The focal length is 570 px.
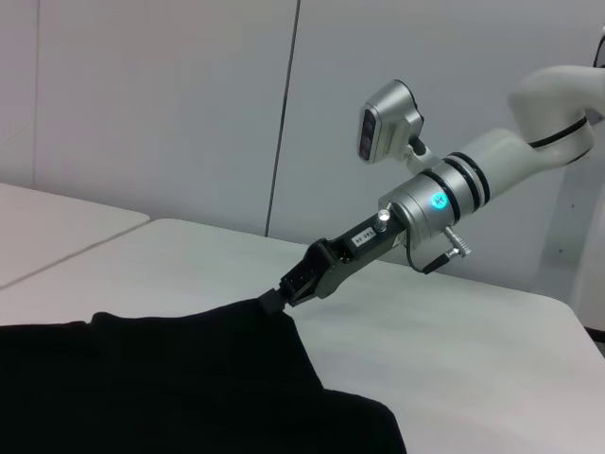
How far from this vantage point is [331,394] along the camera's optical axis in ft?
1.376

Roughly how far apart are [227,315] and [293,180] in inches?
14.47

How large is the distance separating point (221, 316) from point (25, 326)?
15.5cm

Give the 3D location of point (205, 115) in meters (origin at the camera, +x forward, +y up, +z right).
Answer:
(0.845, 0.168, -0.133)

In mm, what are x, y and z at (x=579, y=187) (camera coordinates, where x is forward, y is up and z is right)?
(1817, 133, 882)

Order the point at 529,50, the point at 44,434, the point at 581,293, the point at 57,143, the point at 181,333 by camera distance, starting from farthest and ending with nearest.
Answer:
the point at 581,293
the point at 57,143
the point at 529,50
the point at 181,333
the point at 44,434

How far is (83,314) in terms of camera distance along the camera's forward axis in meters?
0.519

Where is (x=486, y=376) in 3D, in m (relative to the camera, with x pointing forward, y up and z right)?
(0.514, -0.130, 0.168)

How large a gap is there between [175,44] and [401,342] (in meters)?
0.539

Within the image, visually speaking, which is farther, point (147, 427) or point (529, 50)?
point (529, 50)

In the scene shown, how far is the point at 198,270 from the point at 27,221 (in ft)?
0.827

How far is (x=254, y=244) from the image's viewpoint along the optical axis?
797 millimetres

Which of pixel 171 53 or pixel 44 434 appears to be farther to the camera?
pixel 171 53

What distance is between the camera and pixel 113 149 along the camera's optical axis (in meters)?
0.886

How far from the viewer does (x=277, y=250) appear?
0.789m

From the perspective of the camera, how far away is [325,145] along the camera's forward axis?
81.9 cm

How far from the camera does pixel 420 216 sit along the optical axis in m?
0.457

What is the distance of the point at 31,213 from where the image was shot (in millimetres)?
786

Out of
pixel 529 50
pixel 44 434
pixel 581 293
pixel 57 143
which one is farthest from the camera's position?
pixel 581 293

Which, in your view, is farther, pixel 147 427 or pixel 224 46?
pixel 224 46

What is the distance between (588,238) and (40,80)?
5.443ft

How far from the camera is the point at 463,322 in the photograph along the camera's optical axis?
0.634 m

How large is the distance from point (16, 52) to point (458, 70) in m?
0.650
